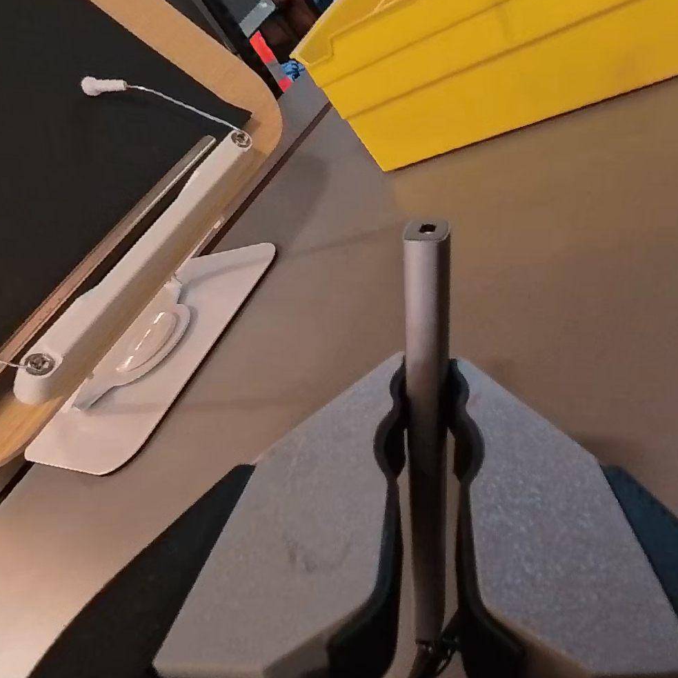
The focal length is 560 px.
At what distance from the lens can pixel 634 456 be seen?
0.588 ft

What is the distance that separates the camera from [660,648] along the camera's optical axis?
2.21 inches

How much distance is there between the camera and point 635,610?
6.1 cm

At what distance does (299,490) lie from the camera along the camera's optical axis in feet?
0.293

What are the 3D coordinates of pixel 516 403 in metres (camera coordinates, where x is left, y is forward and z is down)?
(-0.036, 0.106, 0.014)

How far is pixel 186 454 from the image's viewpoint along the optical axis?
35.3cm

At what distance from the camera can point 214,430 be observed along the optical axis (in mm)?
354

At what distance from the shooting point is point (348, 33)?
0.382 m

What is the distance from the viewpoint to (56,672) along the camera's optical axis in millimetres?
66

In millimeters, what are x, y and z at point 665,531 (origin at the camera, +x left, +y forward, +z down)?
(-48, 72, 29)

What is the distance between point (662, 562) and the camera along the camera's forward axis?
67 mm
